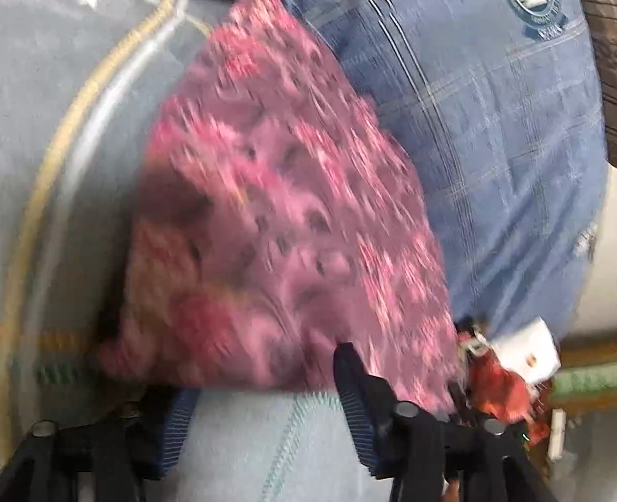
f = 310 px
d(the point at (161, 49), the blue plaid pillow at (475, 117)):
37 cm
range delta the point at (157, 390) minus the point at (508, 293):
-50 cm
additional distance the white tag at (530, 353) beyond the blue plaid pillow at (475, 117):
36 cm
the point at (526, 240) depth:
47 cm
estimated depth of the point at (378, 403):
9 cm
